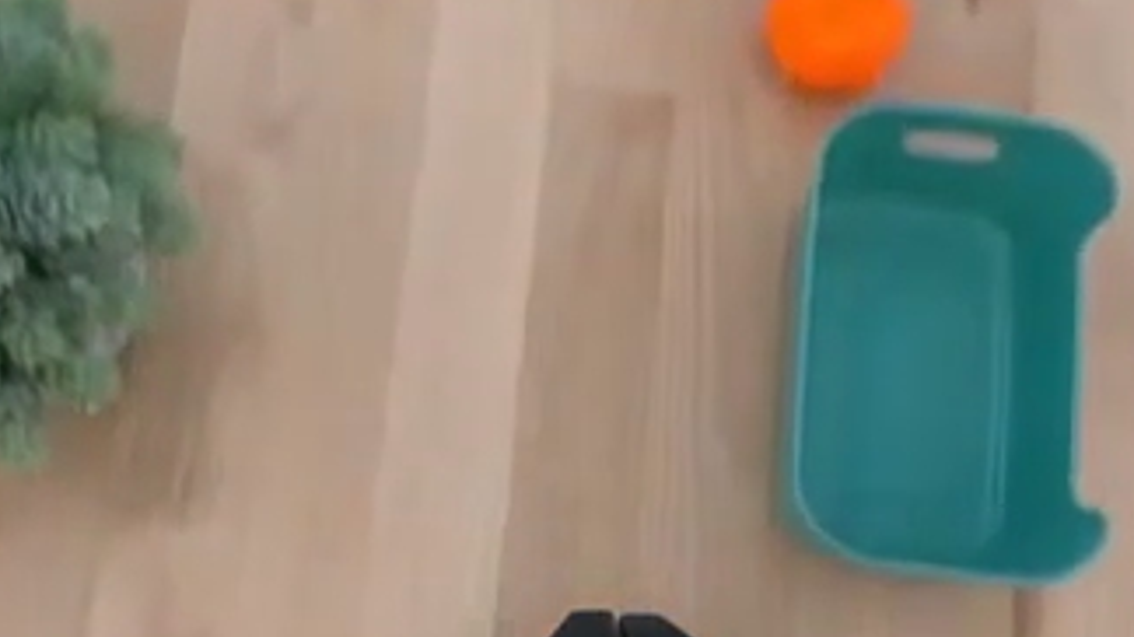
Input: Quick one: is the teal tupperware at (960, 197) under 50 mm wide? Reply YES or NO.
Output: NO
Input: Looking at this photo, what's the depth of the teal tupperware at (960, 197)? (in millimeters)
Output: 421 mm
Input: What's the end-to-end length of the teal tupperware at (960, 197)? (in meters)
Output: 0.163 m
